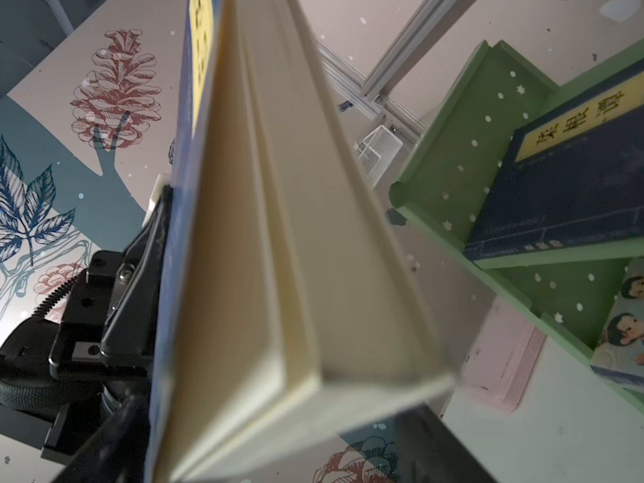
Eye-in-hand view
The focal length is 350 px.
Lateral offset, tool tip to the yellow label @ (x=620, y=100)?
22.8 centimetres to the right
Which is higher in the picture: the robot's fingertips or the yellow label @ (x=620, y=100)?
the yellow label @ (x=620, y=100)
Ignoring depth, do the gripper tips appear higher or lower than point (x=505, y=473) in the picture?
higher
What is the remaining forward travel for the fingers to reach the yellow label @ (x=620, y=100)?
16.7 centimetres
